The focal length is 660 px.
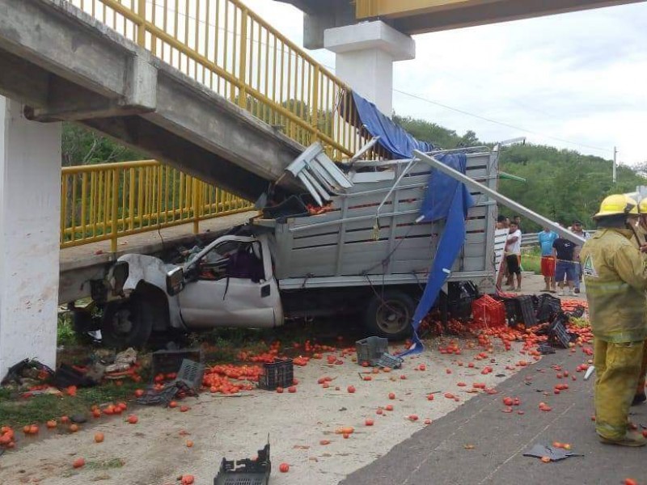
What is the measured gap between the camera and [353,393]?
7.48m

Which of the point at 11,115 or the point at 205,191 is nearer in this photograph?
the point at 11,115

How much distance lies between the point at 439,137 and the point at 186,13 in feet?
190

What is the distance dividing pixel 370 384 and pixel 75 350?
426 cm

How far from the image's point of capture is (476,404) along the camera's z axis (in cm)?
693

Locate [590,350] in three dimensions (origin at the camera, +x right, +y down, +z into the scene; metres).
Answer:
(3.77, 1.52, 9.38)

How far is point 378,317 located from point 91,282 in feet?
13.7

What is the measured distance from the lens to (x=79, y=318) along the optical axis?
9.64 meters

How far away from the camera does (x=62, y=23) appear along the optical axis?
6.15m

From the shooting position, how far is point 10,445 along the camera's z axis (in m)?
5.76

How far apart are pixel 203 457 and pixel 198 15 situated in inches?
205

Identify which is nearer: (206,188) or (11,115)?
(11,115)

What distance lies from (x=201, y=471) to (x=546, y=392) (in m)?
4.02

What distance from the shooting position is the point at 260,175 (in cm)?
945

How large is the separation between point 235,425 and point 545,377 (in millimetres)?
3908

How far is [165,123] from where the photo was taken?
7555mm

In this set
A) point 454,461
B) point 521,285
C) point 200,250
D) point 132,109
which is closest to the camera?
point 454,461

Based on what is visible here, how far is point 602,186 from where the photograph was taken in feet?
181

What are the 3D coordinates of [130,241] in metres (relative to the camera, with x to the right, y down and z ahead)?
(-3.04, -0.02, 10.46)

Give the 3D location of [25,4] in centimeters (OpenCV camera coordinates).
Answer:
(-260, -207, 579)

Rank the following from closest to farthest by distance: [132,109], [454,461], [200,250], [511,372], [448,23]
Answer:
1. [454,461]
2. [132,109]
3. [511,372]
4. [200,250]
5. [448,23]

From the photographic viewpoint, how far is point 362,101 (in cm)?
1153
